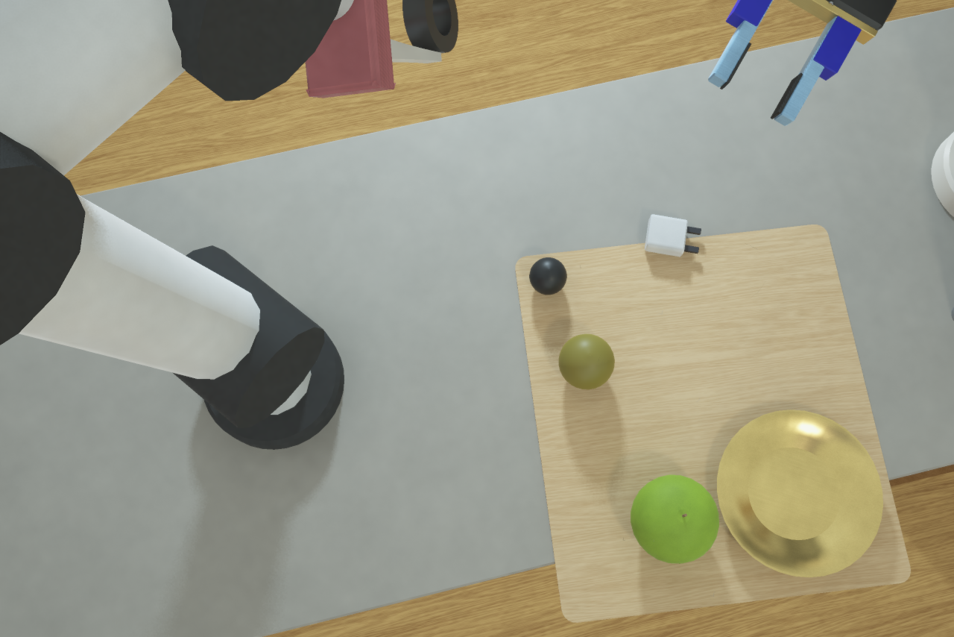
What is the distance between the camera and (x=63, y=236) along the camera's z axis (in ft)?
1.273

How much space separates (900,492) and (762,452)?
3.542ft

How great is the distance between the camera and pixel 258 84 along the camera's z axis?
0.466 metres

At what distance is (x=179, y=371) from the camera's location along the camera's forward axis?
648 mm

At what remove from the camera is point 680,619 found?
5.637 ft

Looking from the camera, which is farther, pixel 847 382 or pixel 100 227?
pixel 847 382

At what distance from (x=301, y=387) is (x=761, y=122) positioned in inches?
23.37

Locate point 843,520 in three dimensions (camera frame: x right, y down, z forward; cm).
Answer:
(36.2, 19.9, 87.2)

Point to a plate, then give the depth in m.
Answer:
(800, 493), 0.883 m

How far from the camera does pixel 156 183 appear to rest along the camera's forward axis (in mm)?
992

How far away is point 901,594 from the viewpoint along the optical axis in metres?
1.729

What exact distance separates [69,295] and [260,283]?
0.959 ft

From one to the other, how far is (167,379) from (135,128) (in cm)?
129.7

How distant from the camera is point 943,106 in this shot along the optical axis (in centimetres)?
101.5

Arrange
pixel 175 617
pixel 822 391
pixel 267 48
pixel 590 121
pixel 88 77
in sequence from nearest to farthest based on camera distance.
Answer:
1. pixel 88 77
2. pixel 267 48
3. pixel 175 617
4. pixel 822 391
5. pixel 590 121

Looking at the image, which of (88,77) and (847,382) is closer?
(88,77)

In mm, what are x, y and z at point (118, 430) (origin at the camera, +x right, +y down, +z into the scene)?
(-370, 115, 912)

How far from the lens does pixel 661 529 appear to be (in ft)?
2.654
